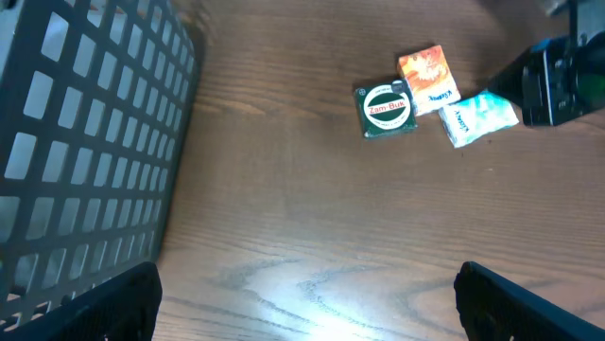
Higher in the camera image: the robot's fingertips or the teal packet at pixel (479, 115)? The teal packet at pixel (479, 115).
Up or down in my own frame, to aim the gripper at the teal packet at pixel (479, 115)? Down.
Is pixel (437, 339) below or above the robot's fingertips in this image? Below.
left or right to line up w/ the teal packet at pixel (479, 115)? Right.
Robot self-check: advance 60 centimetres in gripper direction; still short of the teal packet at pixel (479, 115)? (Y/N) N.
